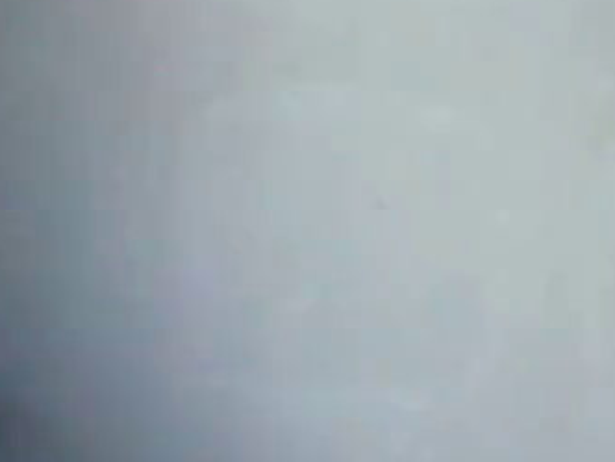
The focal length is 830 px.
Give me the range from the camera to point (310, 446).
256 mm.

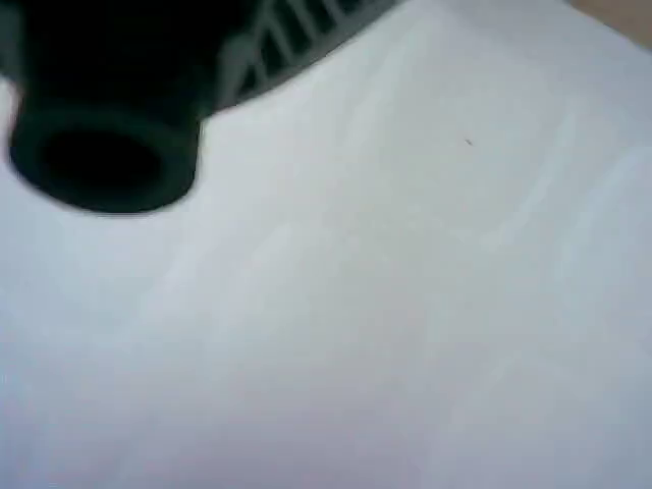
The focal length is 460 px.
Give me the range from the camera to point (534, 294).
280 mm.

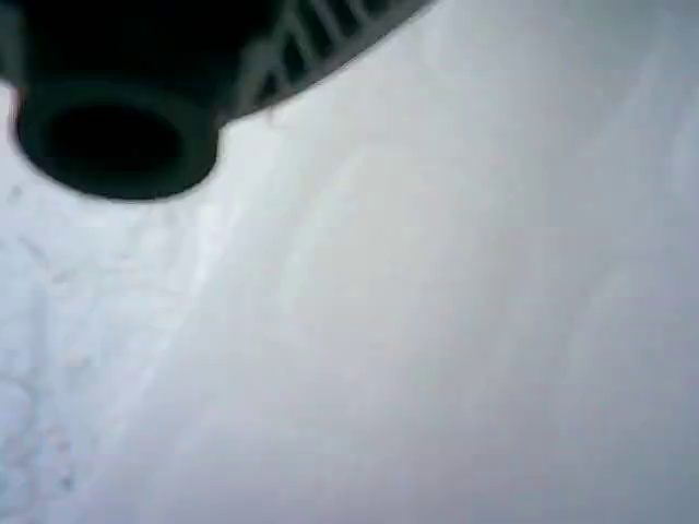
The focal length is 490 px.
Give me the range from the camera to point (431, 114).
248 mm.

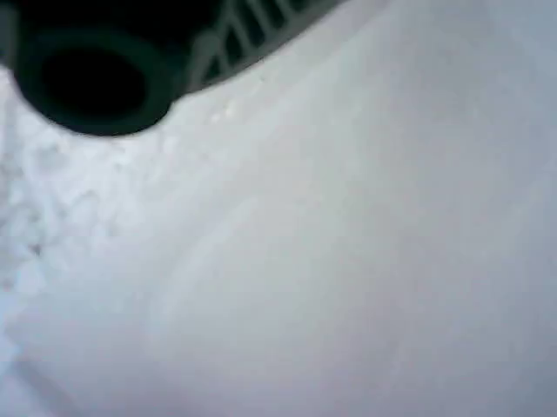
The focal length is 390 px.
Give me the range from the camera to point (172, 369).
250 mm.

